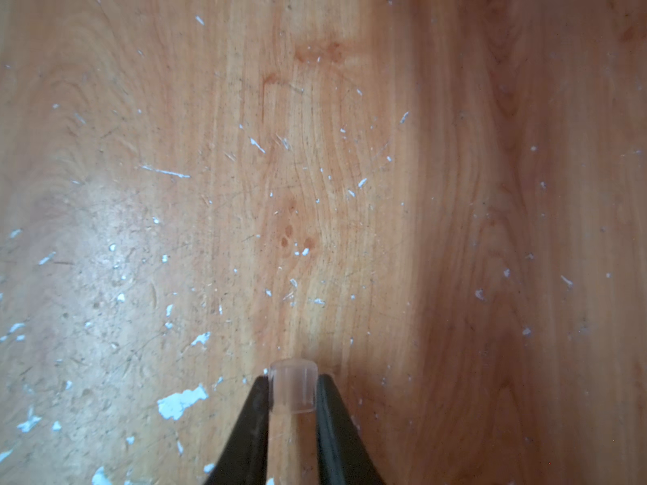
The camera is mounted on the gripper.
<question>What's the 3D distance pixel (5,344) to pixel (77,355)? (Unit: inches) Tell me briefly.</question>
<answer>Roughly 1.1 inches.</answer>
<question>How far off is pixel (554,315) from pixel (148,439)? (Unit: inches) Tell me briefly.</question>
<answer>Estimated: 7.6 inches.</answer>
<question>Distance from pixel (138,190) to pixel (81,100)? (Unit: inches) Tell me briefly.</question>
<answer>Around 1.9 inches.</answer>
<question>Work out whether pixel (554,315) or pixel (77,355) is the more distant one. Tell me briefly.</question>
<answer>Pixel (554,315) lies farther out.</answer>
<question>Tell me if pixel (81,100) is beyond 3 inches from the camera. Return a boolean.</question>
<answer>true</answer>
<question>Would you say pixel (227,27) sits under 8 inches away from the camera? Return a boolean.</question>
<answer>true</answer>
<question>depth of pixel (5,344)
(Unit: inches) Tell me briefly.</question>
<answer>The depth is 3.9 inches.</answer>
